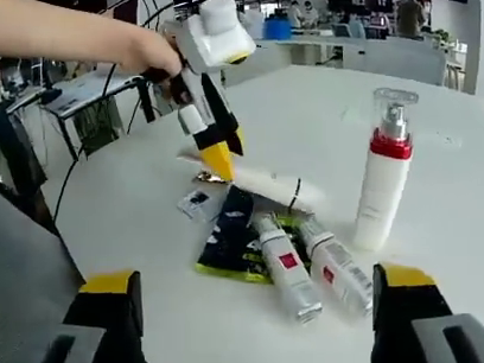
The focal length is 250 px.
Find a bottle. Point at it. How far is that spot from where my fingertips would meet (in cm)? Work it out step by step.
Where the fingertips would meet: pixel (277, 262), depth ≈ 12.8 cm
Bottle: pixel (291, 279), depth ≈ 19.3 cm
Ahead = object depth - fingertip depth = 19.3 - 12.8 = 6.5 cm
Right of the fingertips ≈ 1.8 cm
Down from the fingertips ≈ 4.5 cm
Straight-line distance = √(ahead² + right² + down²) = √(6.5² + 1.8² + 4.5²) = 8.1 cm
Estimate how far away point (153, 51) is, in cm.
22.4
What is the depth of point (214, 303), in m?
0.207
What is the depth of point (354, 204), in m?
0.308
